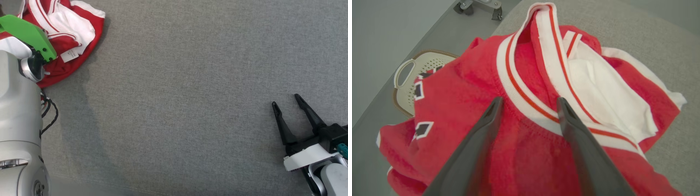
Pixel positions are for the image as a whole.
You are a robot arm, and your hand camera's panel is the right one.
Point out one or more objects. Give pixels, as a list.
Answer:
- red-and-white garment [461,90]
- basket [406,78]

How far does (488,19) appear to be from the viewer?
0.715 metres

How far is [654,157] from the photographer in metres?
0.128

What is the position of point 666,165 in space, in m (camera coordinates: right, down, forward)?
(0.143, 0.073, 0.125)

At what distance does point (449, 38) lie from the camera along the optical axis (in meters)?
0.660

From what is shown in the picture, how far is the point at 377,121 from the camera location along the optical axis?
525 mm

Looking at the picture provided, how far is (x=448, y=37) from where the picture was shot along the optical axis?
661 millimetres

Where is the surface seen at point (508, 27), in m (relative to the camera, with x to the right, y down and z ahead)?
(-0.026, -0.105, 0.209)

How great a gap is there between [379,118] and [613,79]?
815mm

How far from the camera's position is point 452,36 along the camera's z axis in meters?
0.664

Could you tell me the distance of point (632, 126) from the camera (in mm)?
118

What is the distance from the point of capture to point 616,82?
0.124 m
